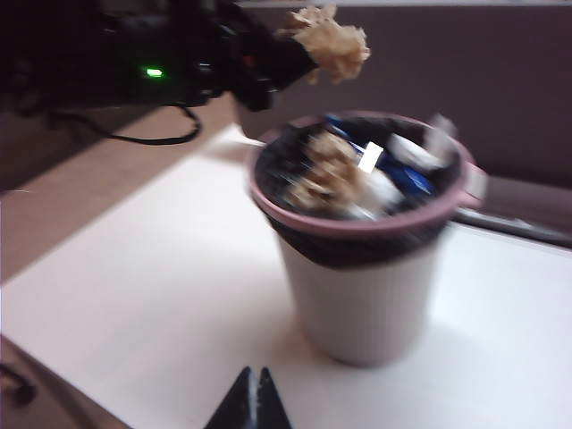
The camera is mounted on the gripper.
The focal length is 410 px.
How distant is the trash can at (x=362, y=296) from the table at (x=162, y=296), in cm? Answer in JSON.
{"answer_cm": 38.7}

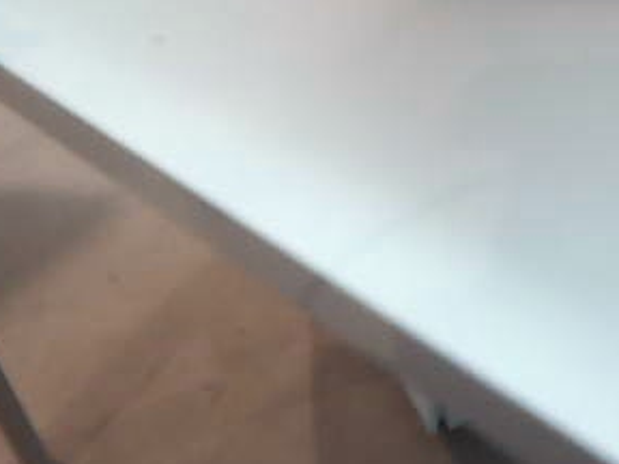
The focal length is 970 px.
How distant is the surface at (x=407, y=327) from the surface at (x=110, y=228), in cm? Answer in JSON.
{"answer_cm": 119.5}

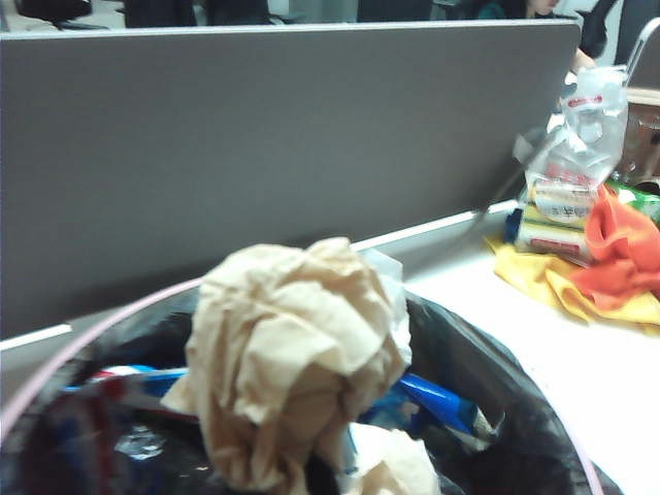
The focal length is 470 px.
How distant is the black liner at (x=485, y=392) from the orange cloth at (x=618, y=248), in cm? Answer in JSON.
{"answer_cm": 55.4}

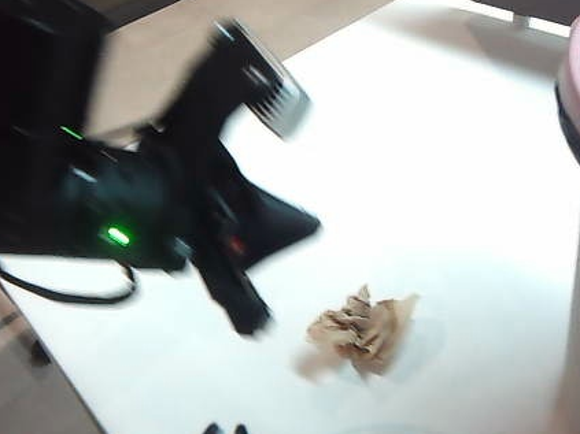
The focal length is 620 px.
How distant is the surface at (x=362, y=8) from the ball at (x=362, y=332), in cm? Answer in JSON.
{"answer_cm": 240.2}

